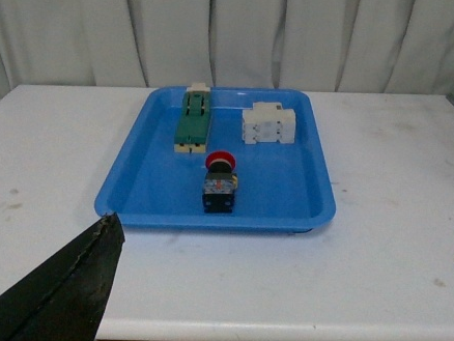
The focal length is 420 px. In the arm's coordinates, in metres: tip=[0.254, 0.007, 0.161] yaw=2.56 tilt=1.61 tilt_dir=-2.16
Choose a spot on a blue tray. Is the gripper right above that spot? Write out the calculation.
Blue tray: at (152, 186)
Where the gripper would land: below the picture
Offset right in the picture ~ -0.119 m
Offset up in the picture ~ 0.355 m
Picture right, in the arm's axes = (cos(yaw), sin(yaw)) = (cos(2.56), sin(2.56)) = (-0.836, 0.549)
Picture up, in the arm's axes = (-sin(yaw), cos(yaw)) = (-0.549, -0.836)
Move = offset right * picture right + offset up * picture up = -0.119 * (-0.836, 0.549) + 0.355 * (-0.549, -0.836) = (-0.095, -0.362) m
New position = tip + move = (0.254, 0.007) + (-0.095, -0.362) = (0.159, -0.355) m
Length of the move = sqrt((-0.095)**2 + (-0.362)**2) = 0.374 m
Lined up (within 0.02 m)? 0.374 >= 0.02, so no
